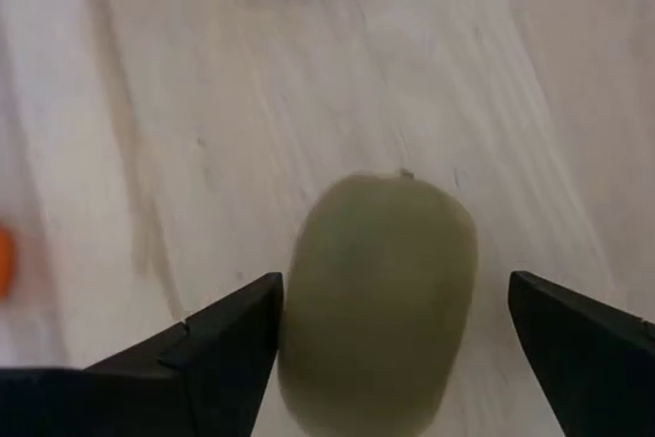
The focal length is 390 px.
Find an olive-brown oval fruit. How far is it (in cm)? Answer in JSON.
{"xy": [383, 268], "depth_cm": 9.0}
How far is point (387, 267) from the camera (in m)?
0.090
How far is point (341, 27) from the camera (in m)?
0.136
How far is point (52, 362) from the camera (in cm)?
14.4
